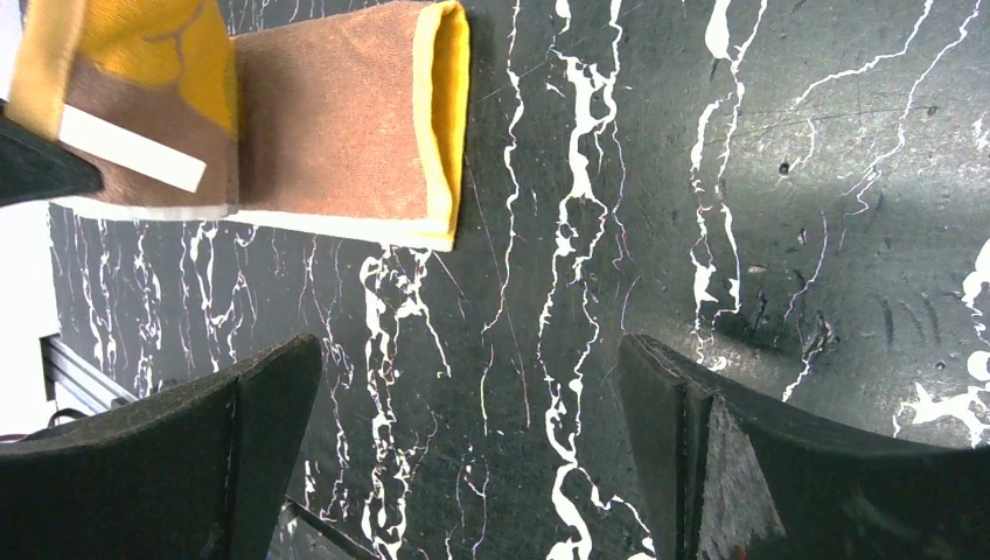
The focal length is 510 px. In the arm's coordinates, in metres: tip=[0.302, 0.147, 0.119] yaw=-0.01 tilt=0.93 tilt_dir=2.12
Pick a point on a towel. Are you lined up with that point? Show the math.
Towel: pixel (314, 107)
Spot straight below the gripper: (604, 297)
Offset right in the picture ≈ -0.187 m
Offset up in the picture ≈ 0.104 m
Picture right, in the arm's axes = (cos(yaw), sin(yaw)) = (cos(-0.01), sin(-0.01)) = (1.000, -0.010)
Picture up, in the arm's axes = (-sin(yaw), cos(yaw)) = (0.010, 1.000)
Move = offset right × picture right + offset up × picture up = -0.187 × (1.000, -0.010) + 0.104 × (0.010, 1.000) = (-0.186, 0.106) m
Target = tip + move = (0.302, 0.147) + (-0.186, 0.106) = (0.116, 0.253) m
Length of the move = √((-0.186)² + 0.106²) = 0.214 m
Lined up (within 0.02 m)? 0.214 ≥ 0.02, so no
